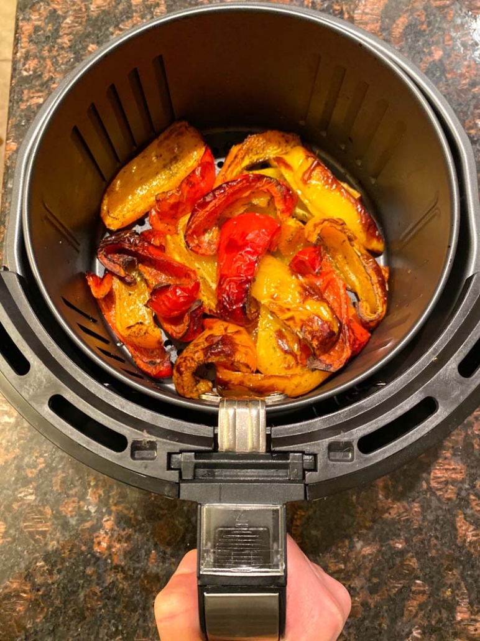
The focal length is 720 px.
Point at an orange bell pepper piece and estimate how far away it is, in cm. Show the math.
Pixel: (327, 195)
Edge pixels: (284, 154), (383, 247)
Span in pixels = √((383 - 284)² + (247 - 154)²) = 136 px
Real span ≈ 7.4 cm
Depth = focal length · real span / span in pixels = 720 · 7.4 / 136 = 39.2 cm
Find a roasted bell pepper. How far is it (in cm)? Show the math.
Pixel: (337, 302)
Edge pixels: (310, 247), (351, 356)
Span in pixels = √((351 - 310)² + (356 - 247)²) = 116 px
Real span ≈ 6.0 cm
Depth = focal length · real span / span in pixels = 720 · 6.0 / 116 = 37.2 cm
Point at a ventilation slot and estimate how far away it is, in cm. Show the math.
Pixel: (398, 426)
Edge pixels: (359, 450), (436, 402)
Span in pixels = √((436 - 359)² + (450 - 402)²) = 91 px
Real span ≈ 3.8 cm
Depth = focal length · real span / span in pixels = 720 · 3.8 / 91 = 30.1 cm
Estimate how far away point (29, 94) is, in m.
0.419
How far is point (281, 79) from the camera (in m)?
0.388
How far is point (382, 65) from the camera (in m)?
0.346
